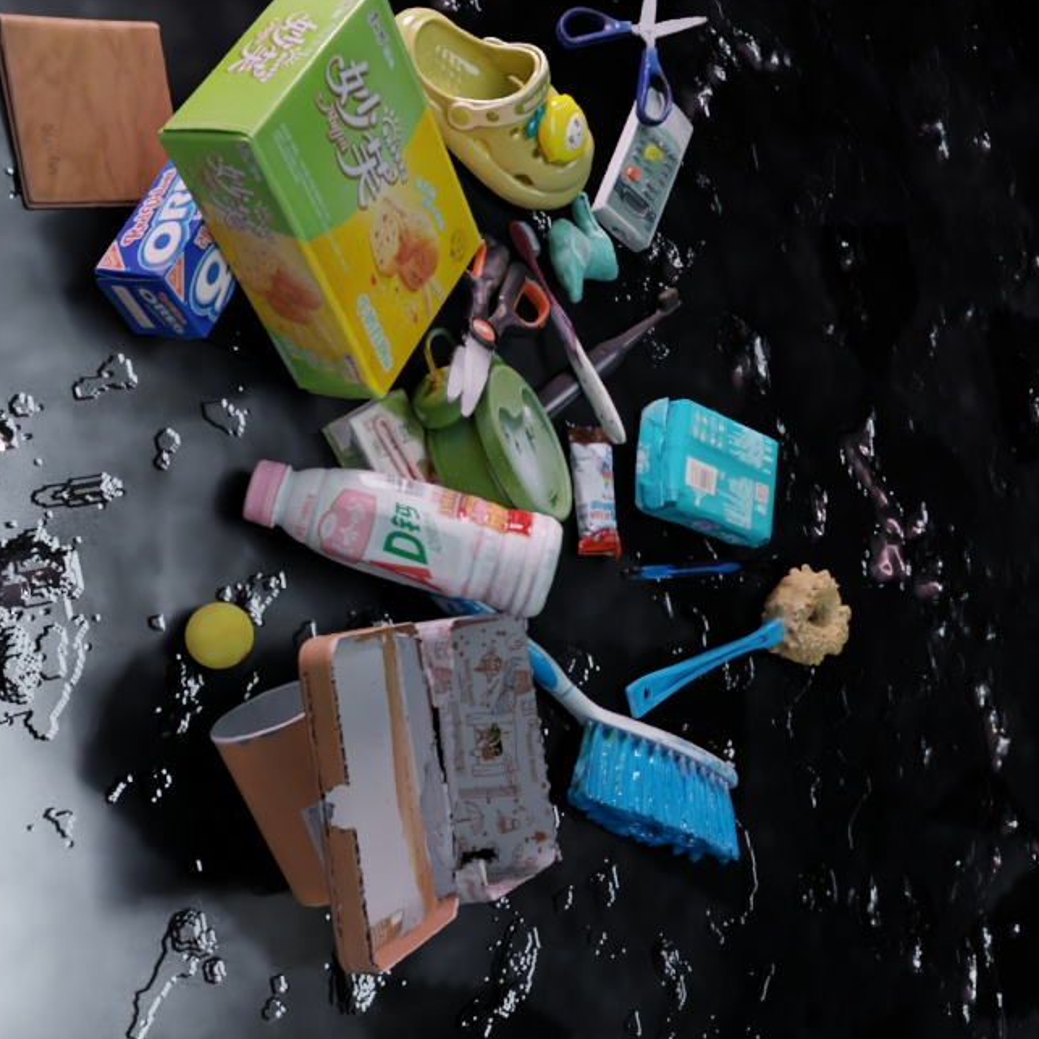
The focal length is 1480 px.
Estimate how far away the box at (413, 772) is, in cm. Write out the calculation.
Edges: (349, 630), (390, 970)
Physical size parallel to the image plane ≈ 20.4 cm
Size in pixels = √((390 - 349)² + (970 - 630)²) = 342 px
Distance = focal length × physical size / size in pixels = 1480 × 20.4 / 342 = 88.3 cm
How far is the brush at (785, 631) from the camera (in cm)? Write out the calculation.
Edges: (633, 717), (832, 576)
Physical size parallel to the image plane ≈ 19.8 cm
Size in pixels = √((832 - 633)² + (717 - 576)²) = 244 px
Distance = focal length × physical size / size in pixels = 1480 × 19.8 / 244 = 120.1 cm
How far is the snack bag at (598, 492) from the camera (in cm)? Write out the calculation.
Edges: (588, 427), (600, 556)
Physical size parallel to the image plane ≈ 9.8 cm
Size in pixels = √((600 - 588)² + (556 - 427)²) = 130 px
Distance = focal length × physical size / size in pixels = 1480 × 9.8 / 130 = 111.6 cm
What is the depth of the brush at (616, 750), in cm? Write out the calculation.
Edges: (532, 641), (737, 859)
Physical size parallel to the image plane ≈ 21.7 cm
Size in pixels = √((737 - 532)² + (859 - 641)²) = 299 px
Distance = focal length × physical size / size in pixels = 1480 × 21.7 / 299 = 107.4 cm
